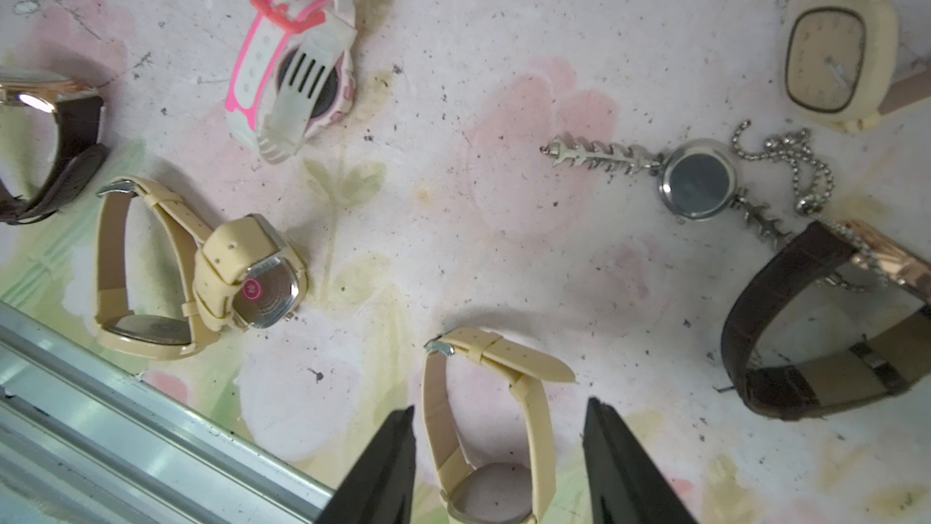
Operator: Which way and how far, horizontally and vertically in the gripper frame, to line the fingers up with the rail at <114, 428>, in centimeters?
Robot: 19.3 centimeters left, 9.7 centimeters down
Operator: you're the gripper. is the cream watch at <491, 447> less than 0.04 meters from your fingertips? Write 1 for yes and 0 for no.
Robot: 0
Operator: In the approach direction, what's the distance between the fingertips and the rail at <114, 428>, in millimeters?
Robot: 69 millimeters
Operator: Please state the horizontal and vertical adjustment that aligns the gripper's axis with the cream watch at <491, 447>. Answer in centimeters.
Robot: 0.3 centimeters left, 7.6 centimeters down
